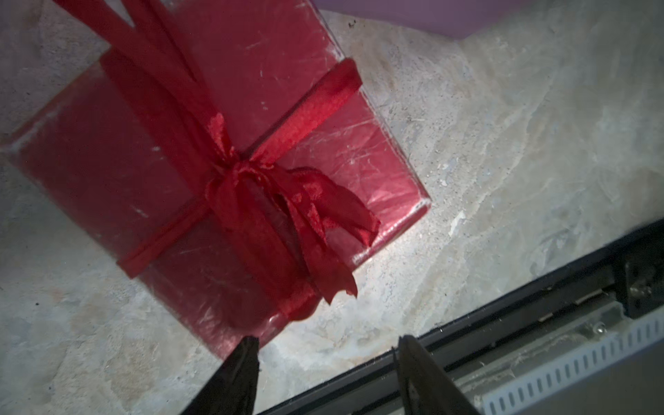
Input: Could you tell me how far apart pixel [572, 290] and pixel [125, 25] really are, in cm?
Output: 37.0 centimetres
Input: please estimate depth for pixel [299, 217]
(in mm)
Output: 107 millimetres
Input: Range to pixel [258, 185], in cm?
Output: 10.3 centimetres
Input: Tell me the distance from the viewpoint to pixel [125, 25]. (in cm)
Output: 8.3 centimetres
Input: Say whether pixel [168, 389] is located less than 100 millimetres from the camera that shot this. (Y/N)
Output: N
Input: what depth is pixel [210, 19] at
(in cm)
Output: 9.2 centimetres
